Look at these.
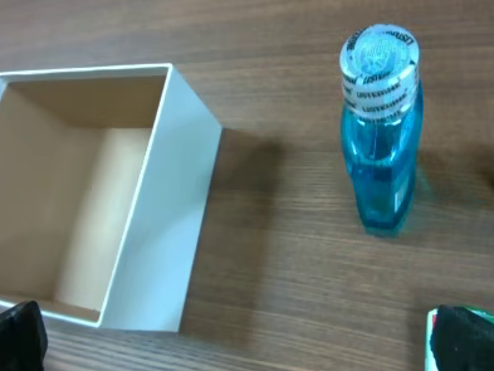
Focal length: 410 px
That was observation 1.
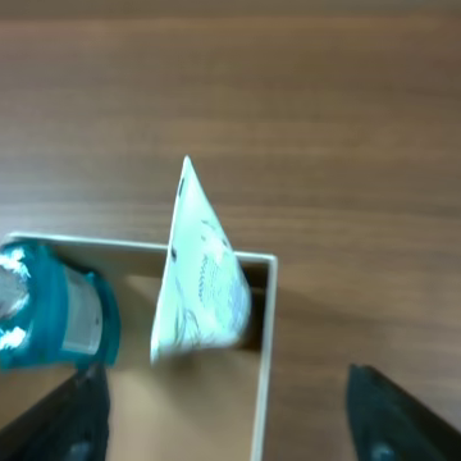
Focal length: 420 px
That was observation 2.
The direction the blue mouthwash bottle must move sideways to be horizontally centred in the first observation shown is left.
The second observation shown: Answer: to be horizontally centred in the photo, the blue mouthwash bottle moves right.
